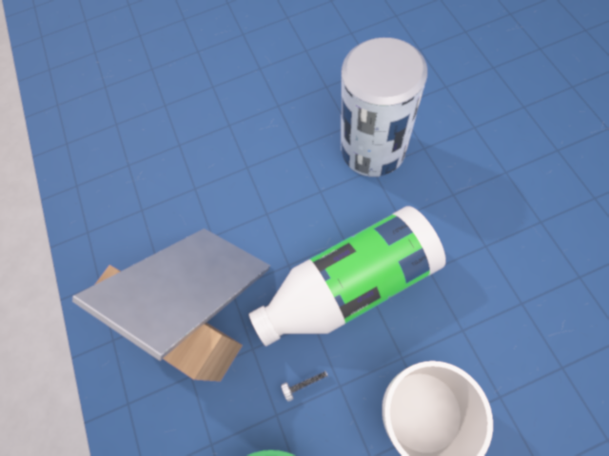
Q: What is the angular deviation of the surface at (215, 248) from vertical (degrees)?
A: Approximately 45°.
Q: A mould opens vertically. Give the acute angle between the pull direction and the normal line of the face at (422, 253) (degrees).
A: Approximately 33°.
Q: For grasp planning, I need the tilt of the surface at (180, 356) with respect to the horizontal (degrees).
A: Approximately 0°.
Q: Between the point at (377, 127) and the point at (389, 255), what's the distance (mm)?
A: Approximately 105 millimeters.
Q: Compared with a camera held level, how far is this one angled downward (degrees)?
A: Approximately 68°.
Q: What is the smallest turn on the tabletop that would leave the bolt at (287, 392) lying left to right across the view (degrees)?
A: Approximately 23°.
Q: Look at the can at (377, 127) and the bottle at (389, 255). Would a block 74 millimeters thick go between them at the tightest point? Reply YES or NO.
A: NO.
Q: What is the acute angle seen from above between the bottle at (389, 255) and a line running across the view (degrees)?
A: Approximately 29°.
